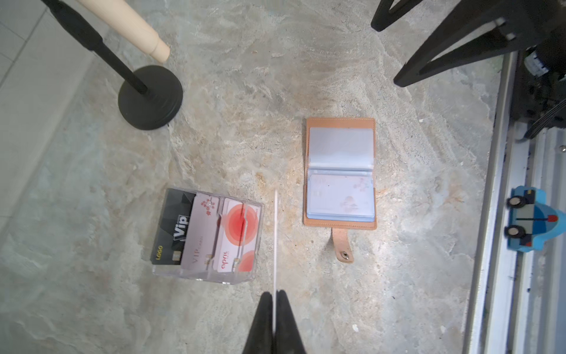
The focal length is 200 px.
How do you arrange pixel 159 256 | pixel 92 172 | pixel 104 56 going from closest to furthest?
pixel 159 256 → pixel 104 56 → pixel 92 172

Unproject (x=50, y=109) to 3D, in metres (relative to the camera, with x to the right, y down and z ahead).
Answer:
(-0.405, -0.130, 0.358)

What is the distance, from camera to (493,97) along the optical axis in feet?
1.042

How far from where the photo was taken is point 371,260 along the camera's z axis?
0.910 ft

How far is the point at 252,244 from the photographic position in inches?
11.16

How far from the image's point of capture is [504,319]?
0.827 ft

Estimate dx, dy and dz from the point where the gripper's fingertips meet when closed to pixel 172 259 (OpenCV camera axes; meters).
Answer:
(-0.127, 0.036, 0.152)

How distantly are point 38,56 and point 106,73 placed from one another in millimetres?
92

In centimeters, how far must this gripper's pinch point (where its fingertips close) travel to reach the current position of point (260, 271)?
19.9

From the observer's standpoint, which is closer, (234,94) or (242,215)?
(242,215)

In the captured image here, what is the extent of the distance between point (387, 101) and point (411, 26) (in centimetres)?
15.0

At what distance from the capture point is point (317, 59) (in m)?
0.349

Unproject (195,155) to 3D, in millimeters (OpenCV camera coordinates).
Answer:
(-130, -46, 325)

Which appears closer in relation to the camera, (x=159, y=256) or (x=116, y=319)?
(x=159, y=256)

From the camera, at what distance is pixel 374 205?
292 millimetres

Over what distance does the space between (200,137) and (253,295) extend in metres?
0.245

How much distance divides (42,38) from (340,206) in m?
0.551

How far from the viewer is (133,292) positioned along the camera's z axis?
28.6 cm

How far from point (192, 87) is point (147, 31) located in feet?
0.350

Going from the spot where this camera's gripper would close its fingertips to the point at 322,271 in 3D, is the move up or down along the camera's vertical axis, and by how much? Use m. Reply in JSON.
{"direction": "down", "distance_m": 0.063}

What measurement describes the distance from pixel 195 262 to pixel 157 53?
26.5 cm

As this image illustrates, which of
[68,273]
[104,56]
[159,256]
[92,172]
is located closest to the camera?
[159,256]

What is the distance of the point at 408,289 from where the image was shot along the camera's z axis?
26.8 centimetres

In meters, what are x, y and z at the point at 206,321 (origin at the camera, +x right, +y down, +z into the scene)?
(-0.093, 0.175, 0.273)

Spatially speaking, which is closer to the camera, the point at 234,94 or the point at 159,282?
the point at 159,282

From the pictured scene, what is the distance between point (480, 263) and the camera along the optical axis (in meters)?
0.268

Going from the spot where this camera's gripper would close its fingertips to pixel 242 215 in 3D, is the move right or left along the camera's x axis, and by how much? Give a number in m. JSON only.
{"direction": "left", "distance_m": 0.044}
